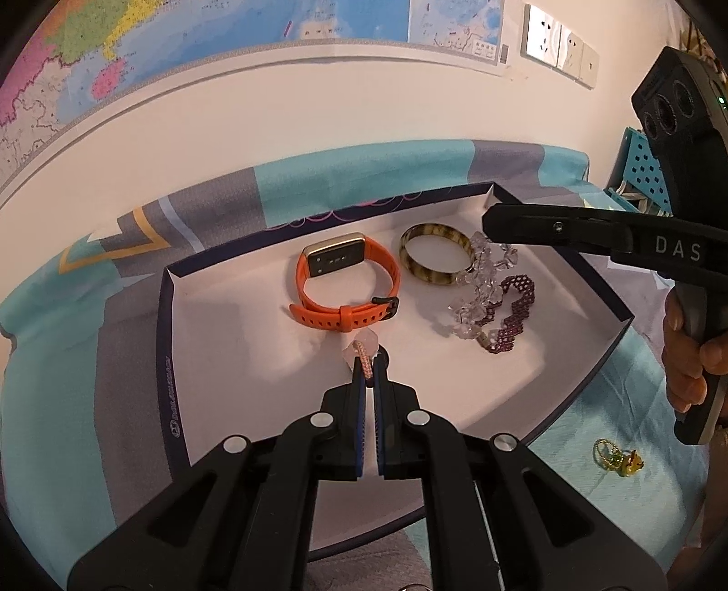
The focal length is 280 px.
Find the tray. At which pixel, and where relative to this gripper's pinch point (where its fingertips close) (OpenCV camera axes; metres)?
[171,328], offset (-0.120, -0.013, 0.011)

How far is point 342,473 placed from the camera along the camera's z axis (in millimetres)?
65

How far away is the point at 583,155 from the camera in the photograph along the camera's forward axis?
396 millimetres

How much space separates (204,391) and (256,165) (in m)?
0.195

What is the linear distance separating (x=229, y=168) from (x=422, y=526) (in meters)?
0.299

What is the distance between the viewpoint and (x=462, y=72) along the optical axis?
0.758 feet

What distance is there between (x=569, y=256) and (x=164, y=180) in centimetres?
36.5

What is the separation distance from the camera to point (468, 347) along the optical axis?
16.1cm

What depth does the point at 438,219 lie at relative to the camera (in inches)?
9.34

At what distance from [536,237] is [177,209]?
265 mm

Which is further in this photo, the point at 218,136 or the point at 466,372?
the point at 218,136

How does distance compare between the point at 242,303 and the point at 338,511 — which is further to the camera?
the point at 242,303

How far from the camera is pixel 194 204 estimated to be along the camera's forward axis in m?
0.205

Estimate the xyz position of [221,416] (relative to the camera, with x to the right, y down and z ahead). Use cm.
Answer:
(-7.8, 6.7, 12.7)

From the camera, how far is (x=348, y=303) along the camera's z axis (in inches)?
7.02

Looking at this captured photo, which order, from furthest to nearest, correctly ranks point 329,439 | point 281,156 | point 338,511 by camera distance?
point 281,156, point 338,511, point 329,439

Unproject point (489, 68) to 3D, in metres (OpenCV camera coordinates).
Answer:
(0.151, -0.274, 0.234)

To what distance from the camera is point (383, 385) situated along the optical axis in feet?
0.323
